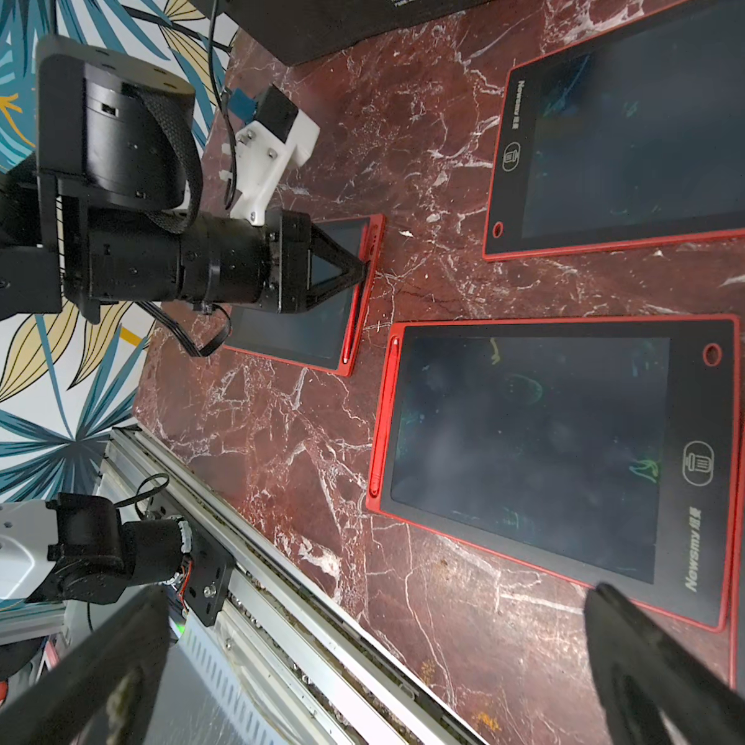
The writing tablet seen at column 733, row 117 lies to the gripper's right.
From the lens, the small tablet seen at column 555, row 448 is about 25.4 cm away.
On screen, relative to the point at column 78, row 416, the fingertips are lower.
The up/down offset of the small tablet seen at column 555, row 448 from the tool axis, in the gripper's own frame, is 6.7 cm down.
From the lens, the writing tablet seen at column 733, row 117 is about 22.7 cm away.
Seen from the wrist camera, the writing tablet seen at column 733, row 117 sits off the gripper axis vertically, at 10.0 cm up.
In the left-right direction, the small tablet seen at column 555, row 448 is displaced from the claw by 10.9 cm right.
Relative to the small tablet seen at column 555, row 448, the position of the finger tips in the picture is lower.
